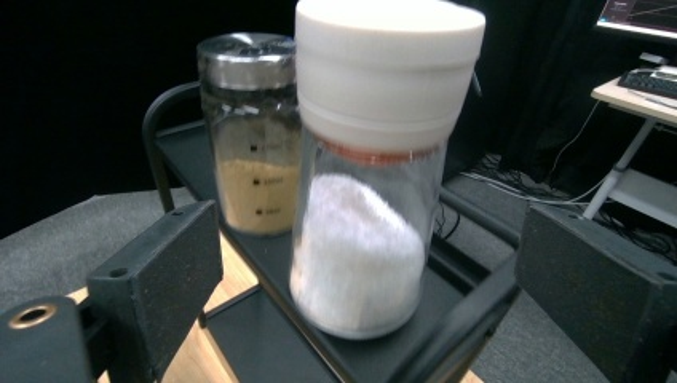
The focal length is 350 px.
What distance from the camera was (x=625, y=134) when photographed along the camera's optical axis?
140.0 centimetres

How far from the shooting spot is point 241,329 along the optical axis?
0.432 metres

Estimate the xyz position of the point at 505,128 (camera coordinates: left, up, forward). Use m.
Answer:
(-0.888, 0.334, 1.836)

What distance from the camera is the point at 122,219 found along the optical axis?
149.1 cm

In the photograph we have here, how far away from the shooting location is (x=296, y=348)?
0.417 m

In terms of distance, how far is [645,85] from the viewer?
1.076m

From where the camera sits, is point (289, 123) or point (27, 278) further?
point (27, 278)

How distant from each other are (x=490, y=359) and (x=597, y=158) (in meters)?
1.044

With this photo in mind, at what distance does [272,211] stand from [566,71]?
174.5 centimetres

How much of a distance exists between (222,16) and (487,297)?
1267mm

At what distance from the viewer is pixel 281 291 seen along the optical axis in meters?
0.184

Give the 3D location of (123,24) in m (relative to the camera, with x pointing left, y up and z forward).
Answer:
(0.627, 0.488, 1.009)

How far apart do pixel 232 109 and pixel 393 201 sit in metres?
0.107

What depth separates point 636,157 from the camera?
1.354 metres

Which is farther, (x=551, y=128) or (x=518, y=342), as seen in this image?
(x=551, y=128)

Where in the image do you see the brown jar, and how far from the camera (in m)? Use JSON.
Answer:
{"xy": [249, 182], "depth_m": 0.204}

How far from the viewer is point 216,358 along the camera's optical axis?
41.2 cm
